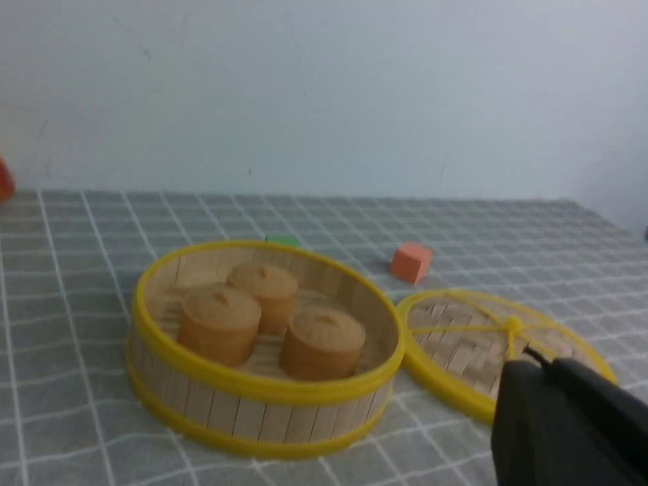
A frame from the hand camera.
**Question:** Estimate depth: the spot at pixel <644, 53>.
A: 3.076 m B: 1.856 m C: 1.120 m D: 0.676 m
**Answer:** C

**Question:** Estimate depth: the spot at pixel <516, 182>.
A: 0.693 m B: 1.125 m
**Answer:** B

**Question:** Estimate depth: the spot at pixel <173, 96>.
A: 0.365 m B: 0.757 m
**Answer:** B

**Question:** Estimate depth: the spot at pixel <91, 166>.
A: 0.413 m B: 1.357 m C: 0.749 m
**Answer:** C

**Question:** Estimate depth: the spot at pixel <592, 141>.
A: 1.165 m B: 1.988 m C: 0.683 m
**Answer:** A

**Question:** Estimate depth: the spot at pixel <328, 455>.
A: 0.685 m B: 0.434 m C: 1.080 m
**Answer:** B

